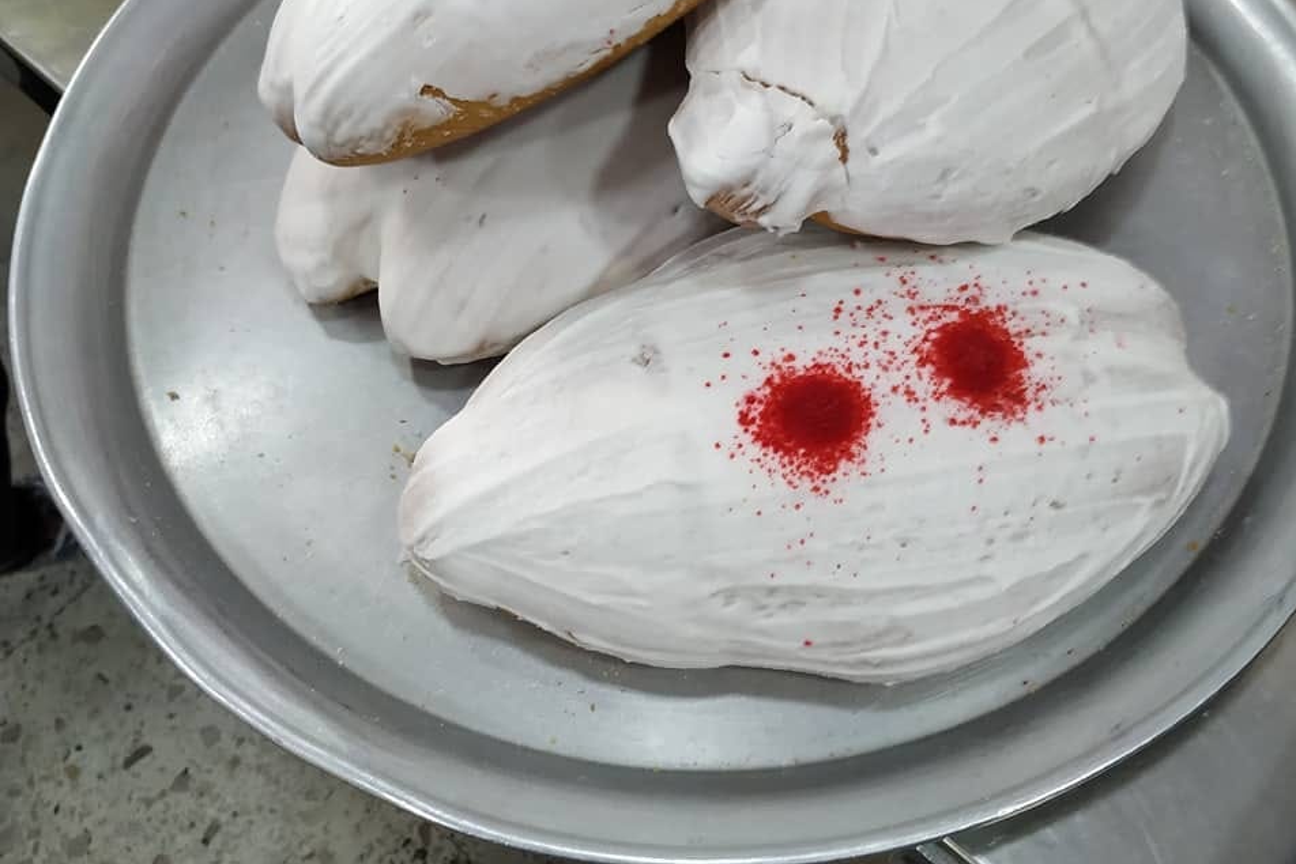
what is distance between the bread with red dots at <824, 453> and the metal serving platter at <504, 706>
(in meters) They're about 0.119 m apart.
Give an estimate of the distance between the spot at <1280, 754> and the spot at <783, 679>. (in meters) approx 0.139 m
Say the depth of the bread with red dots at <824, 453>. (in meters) I'd estimate 0.503 m.
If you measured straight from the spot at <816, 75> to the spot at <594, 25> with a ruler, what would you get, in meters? Best guess: 0.063 m.
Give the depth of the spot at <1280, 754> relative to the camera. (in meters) The camera is 0.516 m from the spot at <1280, 754>.
